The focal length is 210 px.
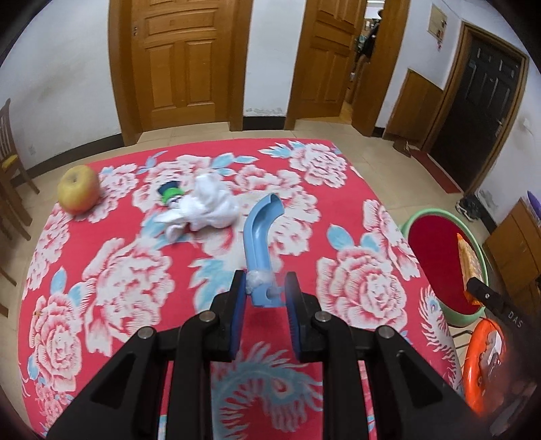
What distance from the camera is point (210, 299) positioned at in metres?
0.174

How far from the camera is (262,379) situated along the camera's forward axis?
13.3cm

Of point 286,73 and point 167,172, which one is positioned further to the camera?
point 286,73

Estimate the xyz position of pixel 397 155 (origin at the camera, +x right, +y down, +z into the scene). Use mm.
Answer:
(1284, -684, 1697)

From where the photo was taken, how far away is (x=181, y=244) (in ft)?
0.682

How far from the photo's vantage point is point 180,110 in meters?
1.422

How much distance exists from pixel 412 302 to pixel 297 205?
190 mm

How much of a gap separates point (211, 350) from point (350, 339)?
0.167 feet

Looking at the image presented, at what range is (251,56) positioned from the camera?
42.42 inches

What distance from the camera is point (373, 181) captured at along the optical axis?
1311 millimetres

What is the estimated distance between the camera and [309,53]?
1311 mm

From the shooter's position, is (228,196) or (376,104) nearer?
(228,196)

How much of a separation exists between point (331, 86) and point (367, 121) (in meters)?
0.516

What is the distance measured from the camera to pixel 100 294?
0.503ft

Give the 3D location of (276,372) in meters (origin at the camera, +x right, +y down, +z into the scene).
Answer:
(0.007, 0.121, 0.138)

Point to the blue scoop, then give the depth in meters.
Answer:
[260, 233], 0.142 meters

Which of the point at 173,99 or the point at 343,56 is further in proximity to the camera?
the point at 343,56

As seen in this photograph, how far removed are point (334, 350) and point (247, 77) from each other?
1580mm
